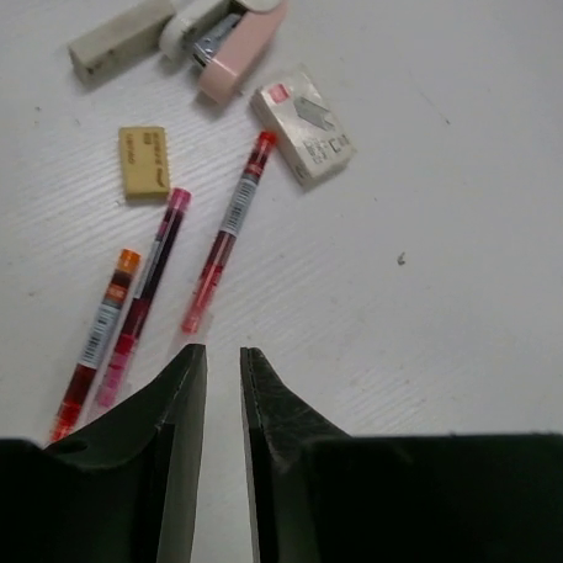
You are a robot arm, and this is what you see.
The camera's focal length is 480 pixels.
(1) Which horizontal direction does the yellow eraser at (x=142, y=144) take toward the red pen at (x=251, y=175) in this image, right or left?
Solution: Right.
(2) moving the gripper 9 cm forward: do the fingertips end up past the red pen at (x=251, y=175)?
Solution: No.
